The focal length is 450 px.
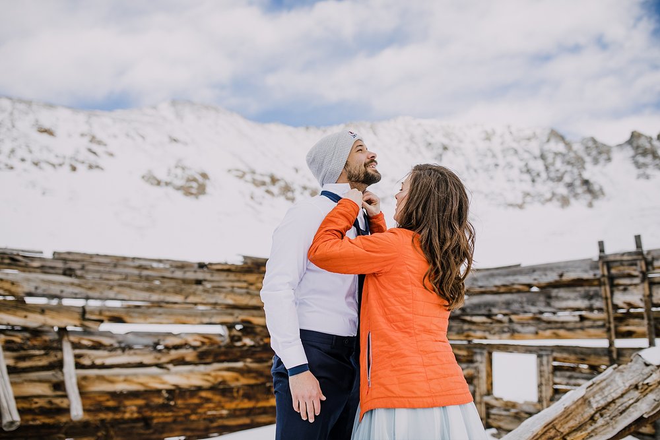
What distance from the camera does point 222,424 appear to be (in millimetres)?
5922

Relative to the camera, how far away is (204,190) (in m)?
32.1

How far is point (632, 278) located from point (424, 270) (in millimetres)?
4859

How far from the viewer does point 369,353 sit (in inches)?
75.2

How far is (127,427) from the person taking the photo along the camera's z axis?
212 inches

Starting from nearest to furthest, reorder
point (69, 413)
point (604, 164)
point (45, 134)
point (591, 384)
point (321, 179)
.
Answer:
point (321, 179) → point (591, 384) → point (69, 413) → point (45, 134) → point (604, 164)

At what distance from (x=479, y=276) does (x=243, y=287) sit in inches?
142

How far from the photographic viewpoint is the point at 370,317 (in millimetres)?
1943

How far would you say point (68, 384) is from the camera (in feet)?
16.4

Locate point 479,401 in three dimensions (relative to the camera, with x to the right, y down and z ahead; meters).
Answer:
(2.18, 2.64, 6.59)

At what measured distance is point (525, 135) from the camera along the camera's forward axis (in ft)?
249

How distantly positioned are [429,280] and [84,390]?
16.0 feet

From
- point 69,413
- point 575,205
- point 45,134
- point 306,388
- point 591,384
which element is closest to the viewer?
point 306,388

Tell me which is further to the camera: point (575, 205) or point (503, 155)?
point (503, 155)

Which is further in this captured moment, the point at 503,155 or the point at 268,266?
the point at 503,155

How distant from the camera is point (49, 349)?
5102mm

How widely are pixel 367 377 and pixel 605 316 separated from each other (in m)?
5.02

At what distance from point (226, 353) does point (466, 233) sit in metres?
4.64

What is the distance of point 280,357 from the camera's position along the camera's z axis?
200 cm

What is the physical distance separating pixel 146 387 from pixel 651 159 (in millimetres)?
73058

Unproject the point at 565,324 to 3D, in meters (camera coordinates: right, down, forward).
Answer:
(3.15, 1.40, 6.04)

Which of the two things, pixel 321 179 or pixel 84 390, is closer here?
pixel 321 179

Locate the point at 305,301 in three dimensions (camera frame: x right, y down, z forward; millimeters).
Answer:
(-115, 392, 2168)
